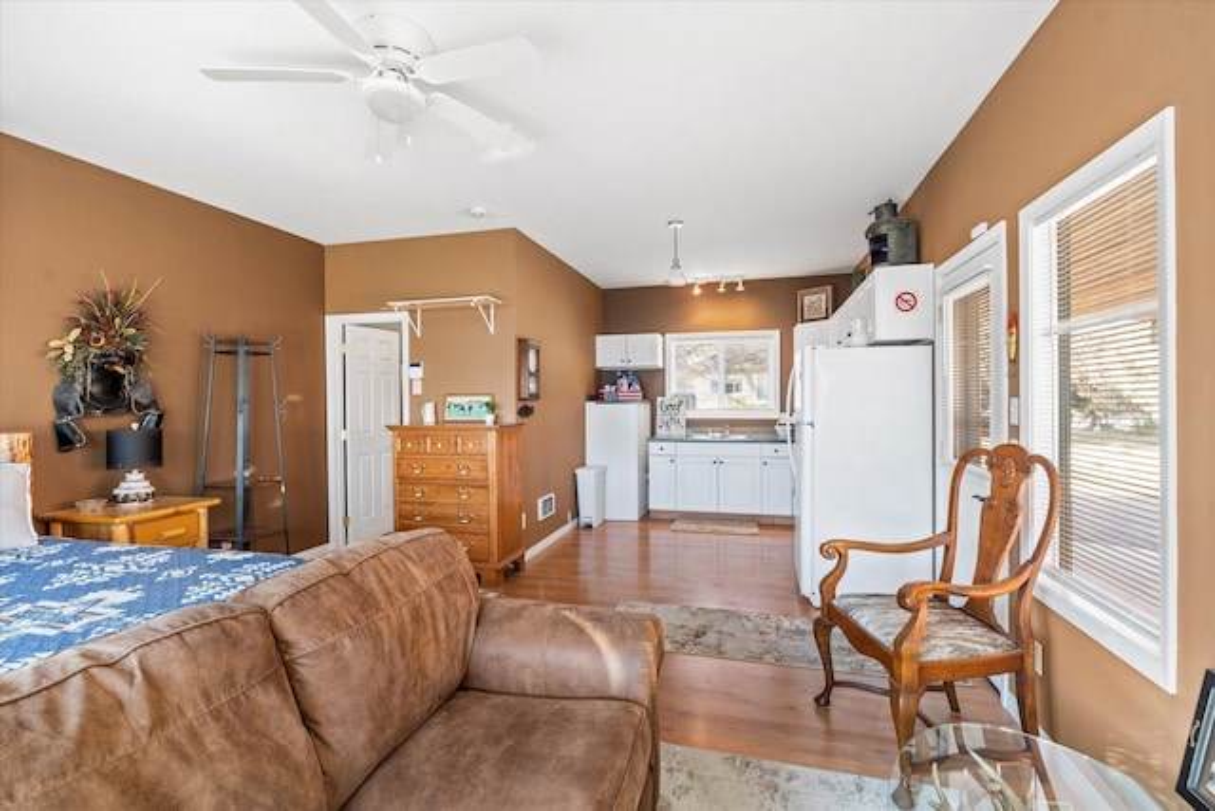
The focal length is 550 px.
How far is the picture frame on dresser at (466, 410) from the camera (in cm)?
427.0
